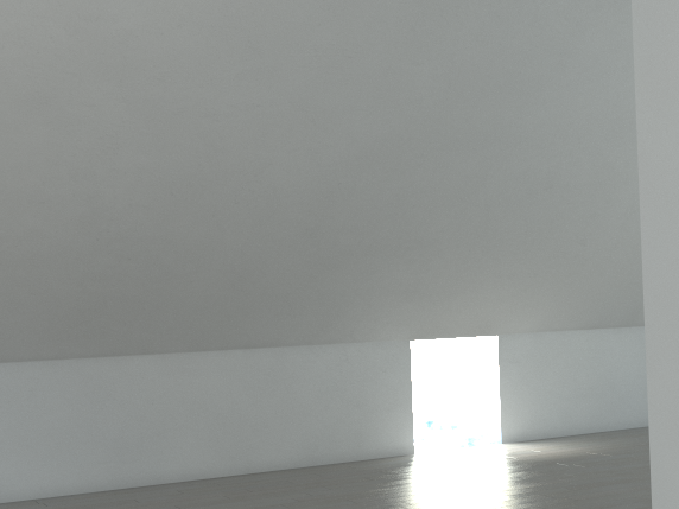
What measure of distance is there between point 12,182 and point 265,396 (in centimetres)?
277

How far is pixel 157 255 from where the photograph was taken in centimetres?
653

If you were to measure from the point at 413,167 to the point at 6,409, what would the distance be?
121 inches

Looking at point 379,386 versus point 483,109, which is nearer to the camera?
point 483,109

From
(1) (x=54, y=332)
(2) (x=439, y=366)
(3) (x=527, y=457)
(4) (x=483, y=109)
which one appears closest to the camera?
(4) (x=483, y=109)

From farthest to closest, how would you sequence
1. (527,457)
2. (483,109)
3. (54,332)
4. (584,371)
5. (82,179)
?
1. (584,371)
2. (527,457)
3. (54,332)
4. (483,109)
5. (82,179)

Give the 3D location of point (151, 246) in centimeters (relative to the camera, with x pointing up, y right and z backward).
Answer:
(5, -114, -644)

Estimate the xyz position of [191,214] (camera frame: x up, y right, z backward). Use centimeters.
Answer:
(24, -88, -632)

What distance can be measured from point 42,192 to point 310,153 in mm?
1524

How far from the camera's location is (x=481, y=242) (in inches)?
296

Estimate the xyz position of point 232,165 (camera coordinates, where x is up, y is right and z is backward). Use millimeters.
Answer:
(510, -615, -6093)

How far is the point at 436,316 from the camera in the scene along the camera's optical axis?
815 centimetres

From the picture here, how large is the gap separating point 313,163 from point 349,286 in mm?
1412

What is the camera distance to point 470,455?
8.10m

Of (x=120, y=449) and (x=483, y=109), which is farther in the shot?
(x=120, y=449)

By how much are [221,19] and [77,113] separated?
89 cm

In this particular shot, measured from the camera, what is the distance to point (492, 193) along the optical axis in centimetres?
709

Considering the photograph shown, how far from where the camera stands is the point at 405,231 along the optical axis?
23.4ft

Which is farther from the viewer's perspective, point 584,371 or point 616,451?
point 584,371

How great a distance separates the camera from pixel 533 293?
834cm

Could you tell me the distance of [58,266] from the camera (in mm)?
6331

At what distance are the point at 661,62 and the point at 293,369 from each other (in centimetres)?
474

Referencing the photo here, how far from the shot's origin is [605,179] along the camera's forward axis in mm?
7371
